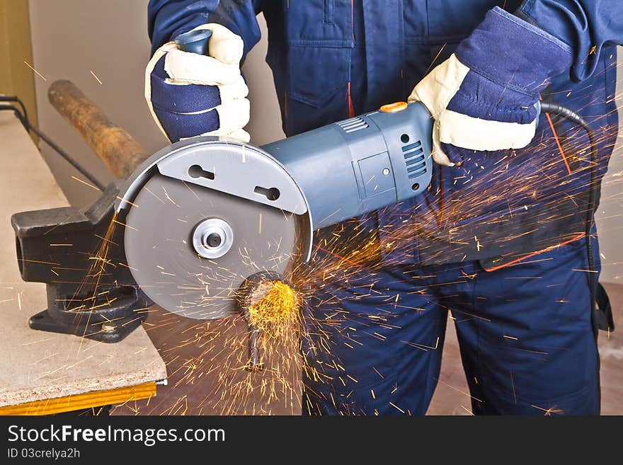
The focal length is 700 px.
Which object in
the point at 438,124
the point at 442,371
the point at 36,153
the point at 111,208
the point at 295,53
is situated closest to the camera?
the point at 111,208

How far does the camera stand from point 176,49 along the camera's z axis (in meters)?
1.24

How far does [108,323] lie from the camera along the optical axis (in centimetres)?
121

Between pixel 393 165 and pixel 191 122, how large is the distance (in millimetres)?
379

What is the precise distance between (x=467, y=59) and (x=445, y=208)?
13.4 inches

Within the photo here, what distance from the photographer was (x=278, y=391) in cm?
314

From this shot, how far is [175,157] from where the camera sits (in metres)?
0.96

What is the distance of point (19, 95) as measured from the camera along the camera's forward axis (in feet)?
15.0

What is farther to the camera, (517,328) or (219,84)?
(517,328)

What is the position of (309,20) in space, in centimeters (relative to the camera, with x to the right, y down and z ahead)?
(0, -43, 141)

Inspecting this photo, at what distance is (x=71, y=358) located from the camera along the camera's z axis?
117 cm

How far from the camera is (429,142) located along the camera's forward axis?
47.8 inches

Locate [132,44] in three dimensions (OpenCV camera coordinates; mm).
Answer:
(-1056, -1109, 4160)

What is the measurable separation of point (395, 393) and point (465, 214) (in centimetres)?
47

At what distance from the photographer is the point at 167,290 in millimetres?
1009

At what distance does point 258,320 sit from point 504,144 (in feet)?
1.72

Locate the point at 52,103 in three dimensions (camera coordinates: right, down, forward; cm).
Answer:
(-105, -52, 286)

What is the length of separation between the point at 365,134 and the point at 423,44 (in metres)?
0.32

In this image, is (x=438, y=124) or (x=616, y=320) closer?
(x=438, y=124)

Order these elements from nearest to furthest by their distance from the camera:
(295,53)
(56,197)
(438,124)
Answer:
(438,124), (295,53), (56,197)

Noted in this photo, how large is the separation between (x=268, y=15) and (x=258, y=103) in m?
2.29

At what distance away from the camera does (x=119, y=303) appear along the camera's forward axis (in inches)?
46.6

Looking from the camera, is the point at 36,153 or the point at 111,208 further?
the point at 36,153
